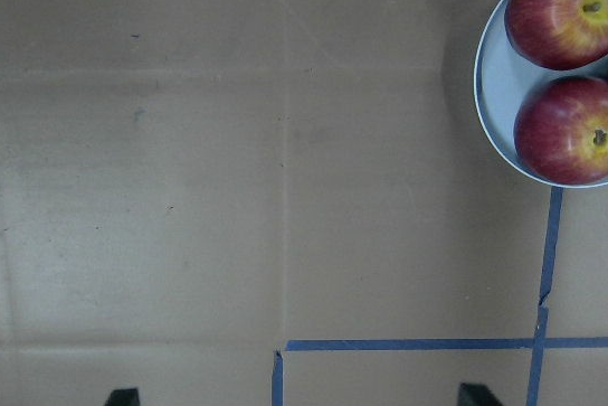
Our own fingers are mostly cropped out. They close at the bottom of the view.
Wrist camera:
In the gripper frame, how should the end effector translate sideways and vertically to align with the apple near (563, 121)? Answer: Right 20.3 centimetres and up 9.8 centimetres
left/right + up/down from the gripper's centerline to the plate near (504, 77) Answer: Right 18.4 centimetres and up 13.5 centimetres
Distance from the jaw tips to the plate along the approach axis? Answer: Roughly 27.0 centimetres
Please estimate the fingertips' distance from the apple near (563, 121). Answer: Roughly 31.2 centimetres
